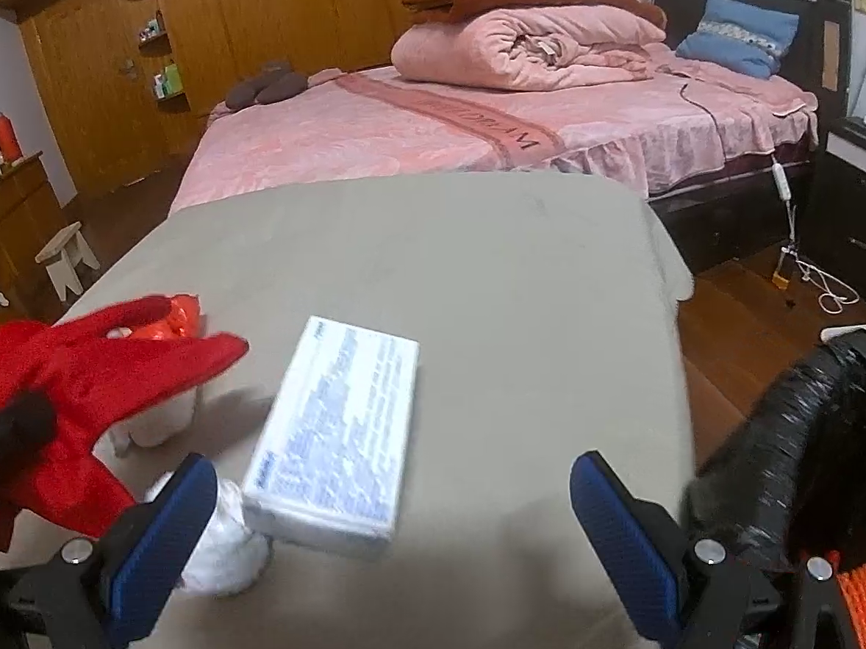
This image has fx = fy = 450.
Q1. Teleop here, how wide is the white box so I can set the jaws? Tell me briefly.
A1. About 5.6cm.

